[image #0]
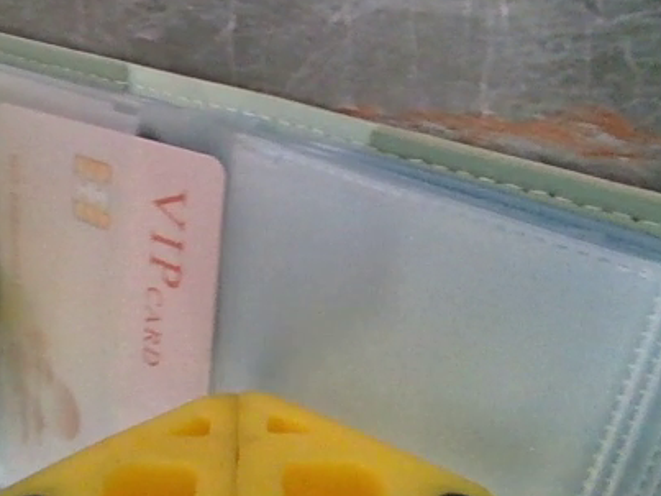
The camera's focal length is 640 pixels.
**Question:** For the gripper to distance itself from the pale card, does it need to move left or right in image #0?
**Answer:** right

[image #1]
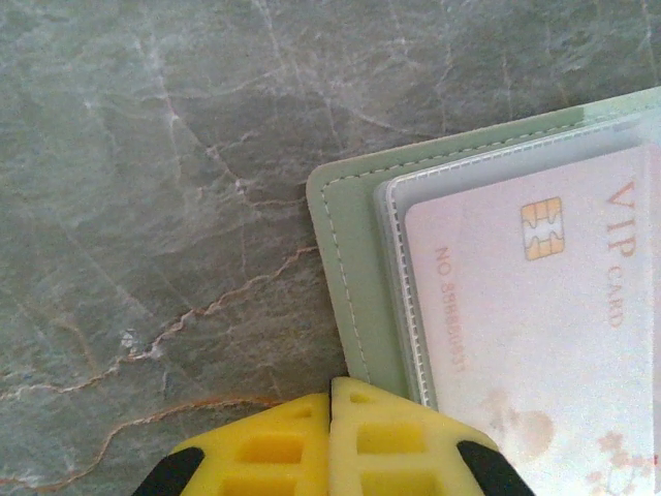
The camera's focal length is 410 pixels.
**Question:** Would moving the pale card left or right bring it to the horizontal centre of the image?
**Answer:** left

